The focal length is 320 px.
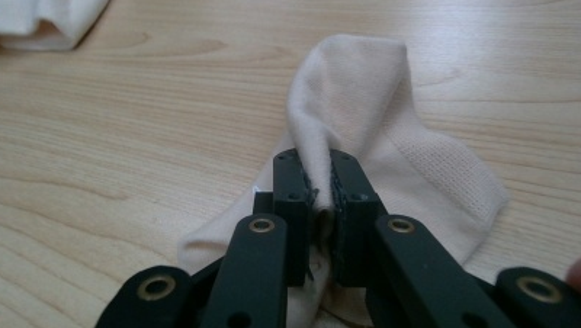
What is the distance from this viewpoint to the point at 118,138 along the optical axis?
0.472 ft

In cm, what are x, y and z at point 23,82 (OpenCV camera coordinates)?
(-15.1, -4.6, 17.5)

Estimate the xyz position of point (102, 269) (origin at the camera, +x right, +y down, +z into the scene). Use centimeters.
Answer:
(-6.7, 3.8, 11.2)

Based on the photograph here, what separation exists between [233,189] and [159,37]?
4.57 inches

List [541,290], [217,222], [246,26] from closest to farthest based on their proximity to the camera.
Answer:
1. [541,290]
2. [217,222]
3. [246,26]

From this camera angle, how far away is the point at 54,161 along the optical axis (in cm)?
14.1

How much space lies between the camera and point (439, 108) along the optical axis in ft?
0.43

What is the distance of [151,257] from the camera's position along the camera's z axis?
0.11m

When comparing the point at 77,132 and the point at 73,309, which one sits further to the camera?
the point at 77,132

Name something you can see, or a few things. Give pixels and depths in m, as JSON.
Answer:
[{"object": "pale sock", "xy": [372, 122], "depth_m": 0.102}, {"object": "table", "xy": [125, 131], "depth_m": 0.146}]

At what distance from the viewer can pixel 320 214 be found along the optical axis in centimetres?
8.4

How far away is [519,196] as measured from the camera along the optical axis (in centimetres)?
10.8

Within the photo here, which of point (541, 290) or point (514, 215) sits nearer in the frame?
point (541, 290)

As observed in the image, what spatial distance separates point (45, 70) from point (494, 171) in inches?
9.11

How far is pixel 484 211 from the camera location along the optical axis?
0.283 feet

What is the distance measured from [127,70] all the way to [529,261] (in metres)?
0.20

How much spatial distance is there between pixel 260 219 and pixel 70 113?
0.460 ft

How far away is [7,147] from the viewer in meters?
0.15
